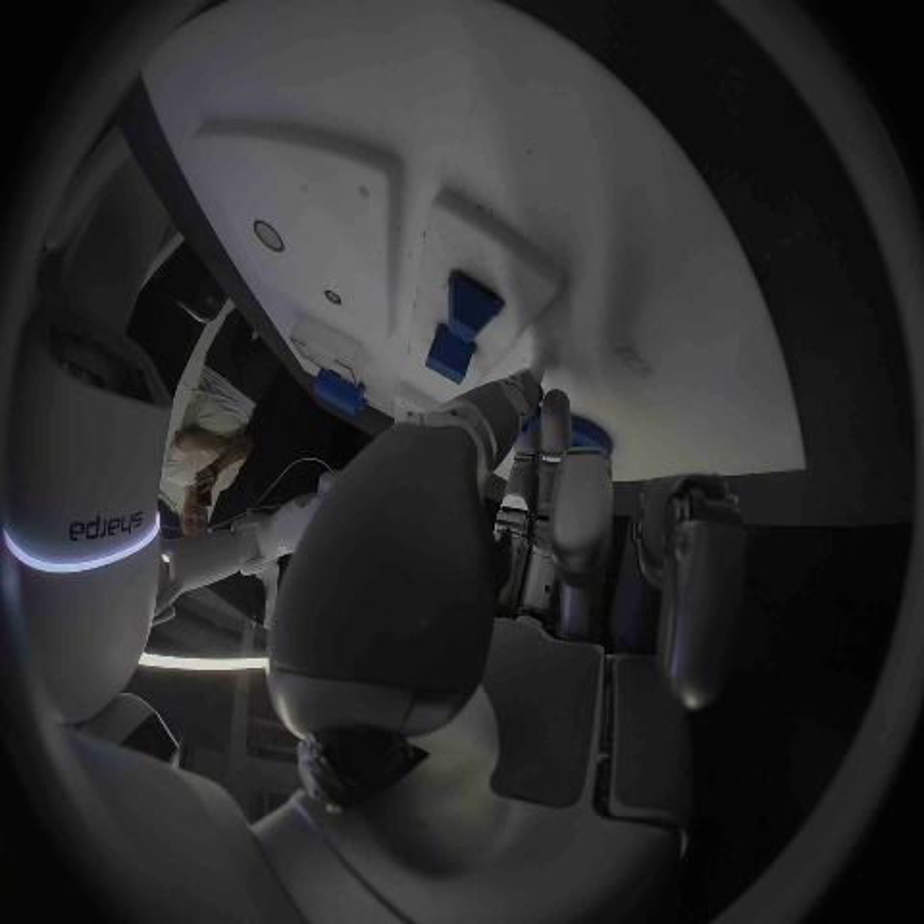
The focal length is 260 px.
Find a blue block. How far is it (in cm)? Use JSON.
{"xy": [472, 307], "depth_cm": 9.8}
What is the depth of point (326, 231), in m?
0.097
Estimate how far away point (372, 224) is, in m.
0.087
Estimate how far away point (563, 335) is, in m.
0.116
